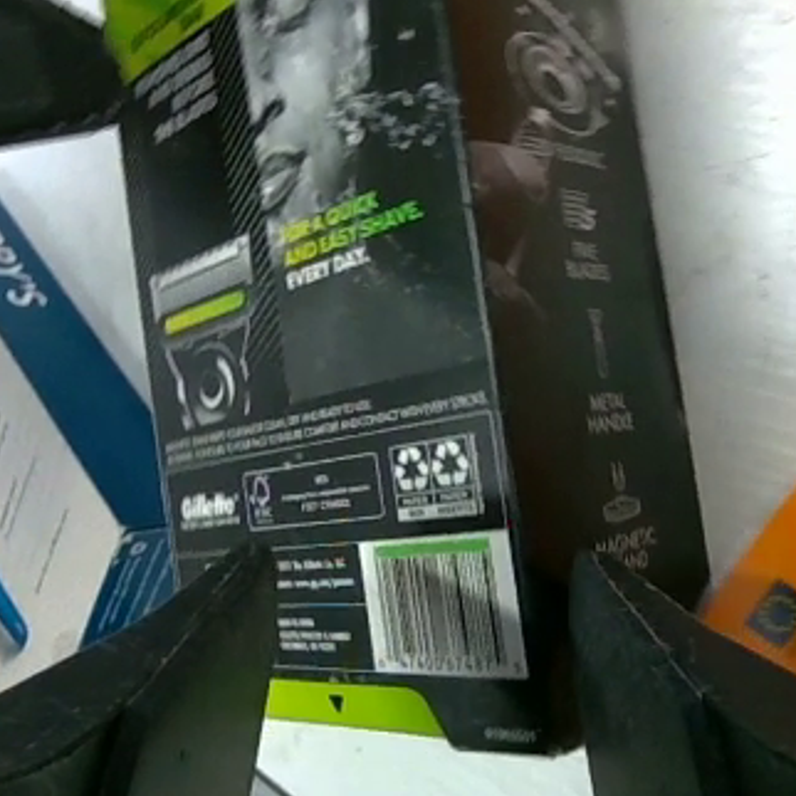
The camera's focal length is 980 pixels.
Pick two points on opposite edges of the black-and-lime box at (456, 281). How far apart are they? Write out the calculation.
Actual span ≈ 10.5 cm
Edge pixels: (147, 328), (655, 252)
Span in the image = √((655 − 147)² + (328 − 252)²) = 514 px
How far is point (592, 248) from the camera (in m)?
0.164
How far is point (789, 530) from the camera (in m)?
0.153
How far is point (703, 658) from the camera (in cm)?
9.5
